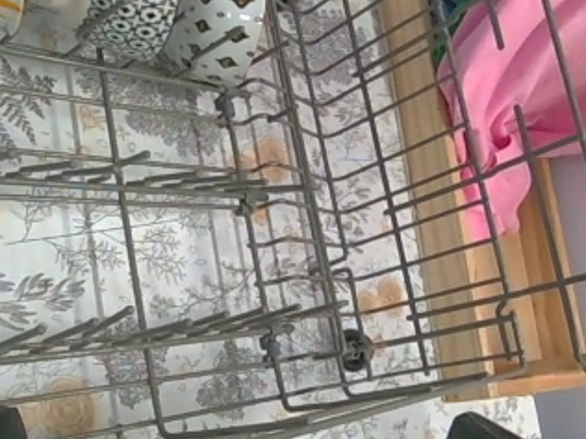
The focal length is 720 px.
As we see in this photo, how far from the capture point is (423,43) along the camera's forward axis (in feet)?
2.54

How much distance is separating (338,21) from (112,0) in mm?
395

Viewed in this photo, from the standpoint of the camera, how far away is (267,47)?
2.196 ft

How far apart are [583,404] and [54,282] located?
701 millimetres

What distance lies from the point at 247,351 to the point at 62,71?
24.4cm

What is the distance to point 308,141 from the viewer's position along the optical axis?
67.3 cm

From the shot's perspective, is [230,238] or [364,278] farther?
[364,278]

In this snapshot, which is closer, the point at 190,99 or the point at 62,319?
the point at 62,319

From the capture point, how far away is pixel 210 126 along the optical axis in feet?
1.93

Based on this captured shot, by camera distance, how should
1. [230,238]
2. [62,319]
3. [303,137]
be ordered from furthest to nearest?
[303,137], [230,238], [62,319]

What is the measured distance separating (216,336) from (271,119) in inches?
8.23

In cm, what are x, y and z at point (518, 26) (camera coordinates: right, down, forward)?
(21.6, -18.4, 73.2)

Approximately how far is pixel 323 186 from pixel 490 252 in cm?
26.7

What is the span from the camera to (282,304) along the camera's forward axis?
59.1 cm

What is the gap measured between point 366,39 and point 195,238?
0.36 metres

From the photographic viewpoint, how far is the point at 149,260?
0.51 m

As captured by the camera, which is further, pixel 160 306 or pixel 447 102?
pixel 447 102

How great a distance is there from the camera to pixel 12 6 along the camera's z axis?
0.37 meters

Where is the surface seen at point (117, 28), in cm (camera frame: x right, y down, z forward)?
(-10.1, -10.8, 41.7)

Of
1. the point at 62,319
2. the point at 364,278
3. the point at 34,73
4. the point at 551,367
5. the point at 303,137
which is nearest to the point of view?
the point at 62,319

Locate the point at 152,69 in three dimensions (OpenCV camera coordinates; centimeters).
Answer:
(-10.8, -11.4, 55.8)

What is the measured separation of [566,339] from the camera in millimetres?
864

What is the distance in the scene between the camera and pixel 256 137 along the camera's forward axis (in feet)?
2.04
